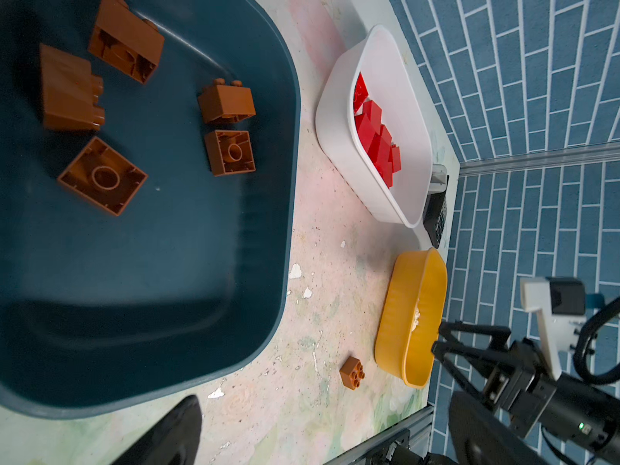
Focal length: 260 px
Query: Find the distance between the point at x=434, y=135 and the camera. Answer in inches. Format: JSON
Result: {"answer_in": 26.2}
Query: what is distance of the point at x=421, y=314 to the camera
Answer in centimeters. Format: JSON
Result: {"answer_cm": 55.4}
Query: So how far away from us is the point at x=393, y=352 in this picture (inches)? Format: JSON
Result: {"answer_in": 16.8}
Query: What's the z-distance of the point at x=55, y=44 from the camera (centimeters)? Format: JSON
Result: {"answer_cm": 17.2}
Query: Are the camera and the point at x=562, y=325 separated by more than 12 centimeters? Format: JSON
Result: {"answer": true}
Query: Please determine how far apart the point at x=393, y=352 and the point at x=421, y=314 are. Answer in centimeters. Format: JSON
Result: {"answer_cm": 16.6}
